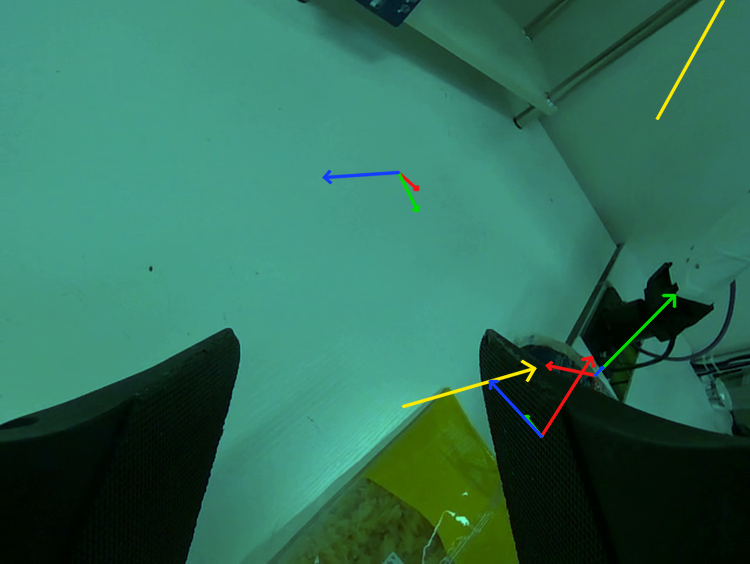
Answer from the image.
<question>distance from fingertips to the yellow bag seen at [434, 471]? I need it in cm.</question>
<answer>That's about 25.0 cm.</answer>
